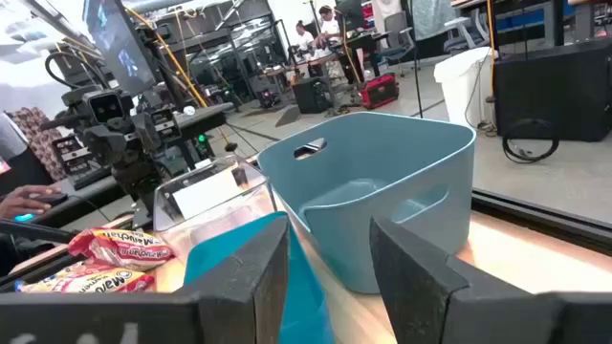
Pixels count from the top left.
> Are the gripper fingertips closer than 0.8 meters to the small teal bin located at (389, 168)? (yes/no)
Yes
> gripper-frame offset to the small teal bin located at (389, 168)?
0.117 meters to the right, 0.100 meters down, 0.340 meters forward
